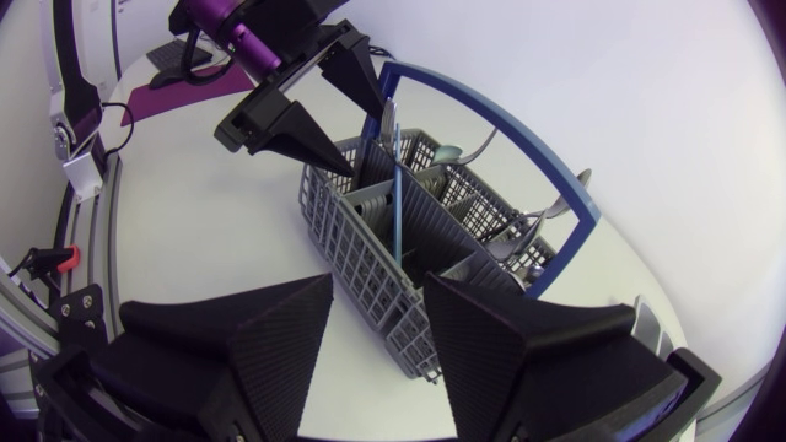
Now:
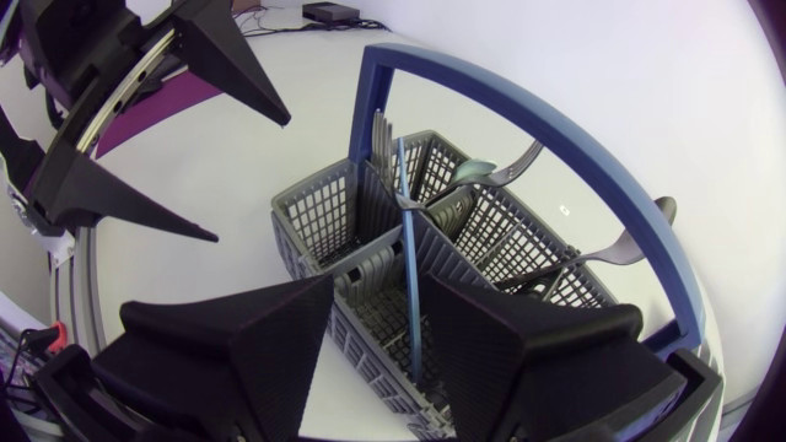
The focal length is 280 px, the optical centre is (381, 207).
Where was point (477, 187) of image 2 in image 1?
[448, 169]
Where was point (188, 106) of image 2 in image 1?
[214, 96]
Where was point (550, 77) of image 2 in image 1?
[529, 109]
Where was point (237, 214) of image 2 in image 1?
[257, 182]
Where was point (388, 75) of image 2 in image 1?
[396, 79]
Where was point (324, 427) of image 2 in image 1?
hidden
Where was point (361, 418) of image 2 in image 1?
[346, 345]
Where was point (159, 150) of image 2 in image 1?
[186, 127]
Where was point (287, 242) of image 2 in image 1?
[314, 182]
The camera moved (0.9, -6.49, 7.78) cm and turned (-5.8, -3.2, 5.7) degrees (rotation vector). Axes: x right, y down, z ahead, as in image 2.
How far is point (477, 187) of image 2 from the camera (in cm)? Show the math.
Same point in image 1: (448, 169)
Lens distortion: small
With the camera's turn undone = (448, 169) rotated by (5.8, 3.2, -5.7) degrees = (461, 131)
Shift in y = 131 - 187 = -56 px
Pixels from centre = 131 - 207 = -76 px
Depth = (focal length × move down - pixels from centre × move ahead) / shift = (280 × (-6.49) - (-76) × 7.78) / (-56) = (-1817.2 - (-591.28)) / (-56) = -1225.92 / (-56) = 21.9 cm
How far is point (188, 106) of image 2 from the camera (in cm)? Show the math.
Same point in image 1: (214, 96)
Lens distortion: too large to triangulate
Depth by eye ≈ 44.2 cm
